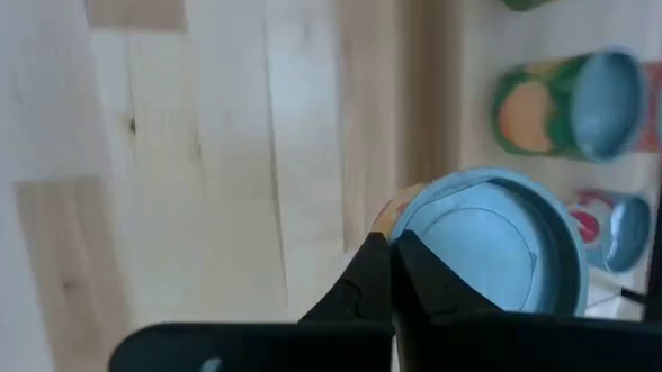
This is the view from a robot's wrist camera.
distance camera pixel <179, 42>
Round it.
0.19 meters
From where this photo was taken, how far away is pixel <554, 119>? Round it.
0.19 meters
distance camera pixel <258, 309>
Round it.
0.24 meters
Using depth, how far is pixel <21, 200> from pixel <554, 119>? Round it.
0.28 meters
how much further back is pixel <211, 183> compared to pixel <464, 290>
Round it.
0.15 meters
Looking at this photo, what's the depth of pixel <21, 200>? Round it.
0.18 meters
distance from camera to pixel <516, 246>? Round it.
0.11 meters
